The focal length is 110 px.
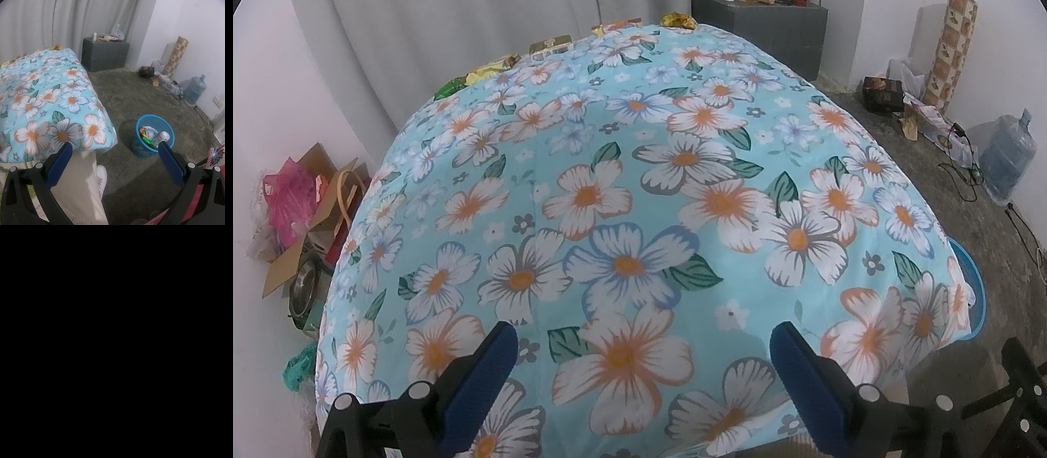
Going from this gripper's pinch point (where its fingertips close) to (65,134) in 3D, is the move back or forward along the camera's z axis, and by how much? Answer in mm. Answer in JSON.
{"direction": "forward", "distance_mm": 55}

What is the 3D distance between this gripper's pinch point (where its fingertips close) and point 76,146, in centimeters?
10.0

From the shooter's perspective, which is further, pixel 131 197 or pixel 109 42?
pixel 109 42

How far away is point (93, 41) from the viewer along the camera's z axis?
40.12 inches

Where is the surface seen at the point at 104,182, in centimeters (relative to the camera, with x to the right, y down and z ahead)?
(-4.4, 37.3, 48.4)

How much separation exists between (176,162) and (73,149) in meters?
0.18

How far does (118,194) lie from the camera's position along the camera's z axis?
19.29 inches

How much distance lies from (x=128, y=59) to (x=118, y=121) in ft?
3.66

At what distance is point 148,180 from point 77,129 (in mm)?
630

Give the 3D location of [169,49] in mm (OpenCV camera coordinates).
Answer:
(946, -1059, 1360)

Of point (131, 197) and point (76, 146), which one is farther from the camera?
point (131, 197)

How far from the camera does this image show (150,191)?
514 millimetres

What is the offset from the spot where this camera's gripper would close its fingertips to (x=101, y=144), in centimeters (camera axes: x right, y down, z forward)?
(-2.6, 2.5, 7.8)

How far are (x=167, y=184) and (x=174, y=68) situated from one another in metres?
1.50

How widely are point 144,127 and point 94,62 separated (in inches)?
38.57

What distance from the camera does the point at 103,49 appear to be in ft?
3.58

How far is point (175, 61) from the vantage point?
4.020ft

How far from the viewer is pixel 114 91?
107.8 cm

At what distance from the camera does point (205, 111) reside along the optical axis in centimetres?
116.1

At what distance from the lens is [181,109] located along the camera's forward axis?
1104 millimetres

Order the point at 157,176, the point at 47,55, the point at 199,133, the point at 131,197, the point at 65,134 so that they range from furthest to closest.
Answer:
the point at 199,133, the point at 157,176, the point at 131,197, the point at 47,55, the point at 65,134

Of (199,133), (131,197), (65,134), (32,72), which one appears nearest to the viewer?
(65,134)

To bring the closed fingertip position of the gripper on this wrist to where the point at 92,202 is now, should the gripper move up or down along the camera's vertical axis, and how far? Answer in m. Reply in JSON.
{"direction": "down", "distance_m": 0.152}

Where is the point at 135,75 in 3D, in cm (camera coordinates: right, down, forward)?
(31.9, -52.4, 140.8)

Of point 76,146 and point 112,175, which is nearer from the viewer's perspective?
point 76,146

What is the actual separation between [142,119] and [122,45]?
3.487 ft

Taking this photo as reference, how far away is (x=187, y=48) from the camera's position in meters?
1.07
